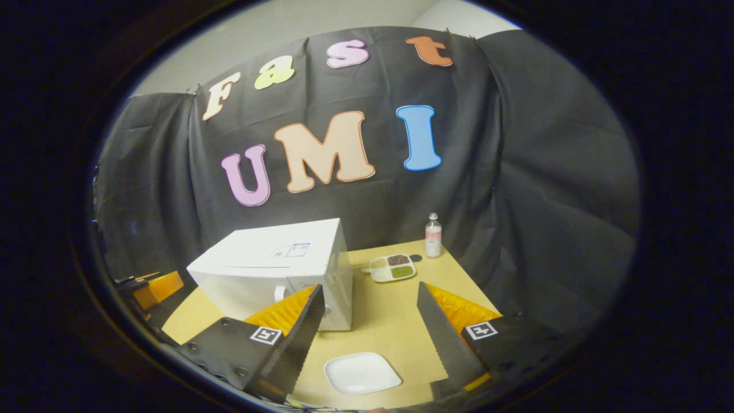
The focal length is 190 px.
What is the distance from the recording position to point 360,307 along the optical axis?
471mm

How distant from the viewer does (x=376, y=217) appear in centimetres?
75.9

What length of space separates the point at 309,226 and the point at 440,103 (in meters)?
0.74

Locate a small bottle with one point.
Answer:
(433,235)

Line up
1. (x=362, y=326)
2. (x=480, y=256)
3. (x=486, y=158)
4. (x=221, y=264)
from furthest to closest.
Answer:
(x=480, y=256) → (x=486, y=158) → (x=362, y=326) → (x=221, y=264)

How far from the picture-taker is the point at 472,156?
25.84 inches

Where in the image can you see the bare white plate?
(362, 372)

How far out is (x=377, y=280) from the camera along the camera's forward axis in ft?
1.86

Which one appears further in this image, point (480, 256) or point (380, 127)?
point (480, 256)

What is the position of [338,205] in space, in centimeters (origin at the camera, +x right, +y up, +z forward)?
(-11.7, 3.1, 73.9)

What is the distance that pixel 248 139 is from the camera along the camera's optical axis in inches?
25.01

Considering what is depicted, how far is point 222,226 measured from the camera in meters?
0.77

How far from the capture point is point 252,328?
62 millimetres

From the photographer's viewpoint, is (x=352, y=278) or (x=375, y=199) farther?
(x=375, y=199)

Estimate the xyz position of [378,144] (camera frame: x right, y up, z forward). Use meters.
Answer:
(0.046, 0.294, 0.660)

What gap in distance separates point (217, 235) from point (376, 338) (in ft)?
3.28

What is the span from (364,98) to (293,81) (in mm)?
357

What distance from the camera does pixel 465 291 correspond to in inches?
17.20

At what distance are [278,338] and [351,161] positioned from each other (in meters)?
0.68
